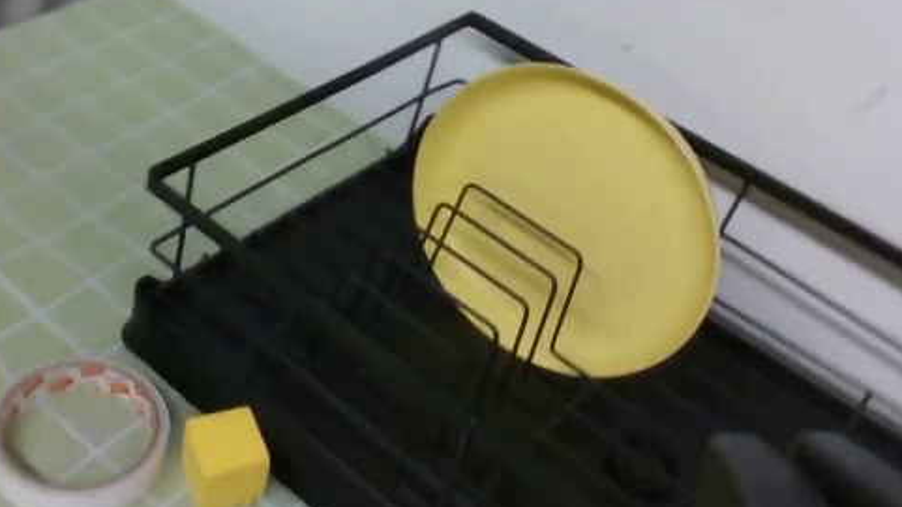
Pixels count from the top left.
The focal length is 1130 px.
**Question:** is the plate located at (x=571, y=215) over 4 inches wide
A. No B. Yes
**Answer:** B.

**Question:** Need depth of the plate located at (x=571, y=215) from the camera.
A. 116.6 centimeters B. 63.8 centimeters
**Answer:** B.

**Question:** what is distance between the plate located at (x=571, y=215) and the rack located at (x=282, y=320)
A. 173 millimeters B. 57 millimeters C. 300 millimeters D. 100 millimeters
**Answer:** A.

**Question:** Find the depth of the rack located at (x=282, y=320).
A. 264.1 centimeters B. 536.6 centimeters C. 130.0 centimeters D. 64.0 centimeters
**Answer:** D.

